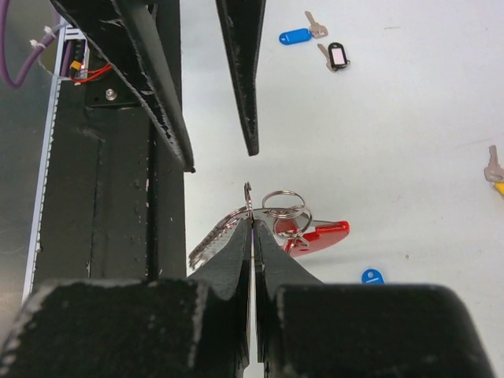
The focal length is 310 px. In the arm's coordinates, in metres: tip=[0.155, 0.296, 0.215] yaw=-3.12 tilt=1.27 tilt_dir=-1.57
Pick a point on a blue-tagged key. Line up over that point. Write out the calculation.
Blue-tagged key: at (298, 35)
Where the gripper would land: (246, 274)
Gap right in the image ~ 0.071 m
Gap up in the image ~ 0.328 m
Image right, in the arm's axes = (cos(yaw), sin(yaw)) = (cos(-3.12), sin(-3.12)) = (-1.000, -0.022)
Image up, in the arm's axes = (-sin(yaw), cos(yaw)) = (0.022, -1.000)
Move = gap right * image right + gap up * image up = 0.071 * (-1.000, -0.022) + 0.328 * (0.022, -1.000) = (-0.064, -0.330) m
Target = tip + move = (0.155, 0.296) + (-0.064, -0.330) = (0.091, -0.034) m
Length of the move = sqrt((-0.064)**2 + (-0.330)**2) = 0.336 m
Lined up to begin with (within 0.02 m)? 0.336 >= 0.02, so no
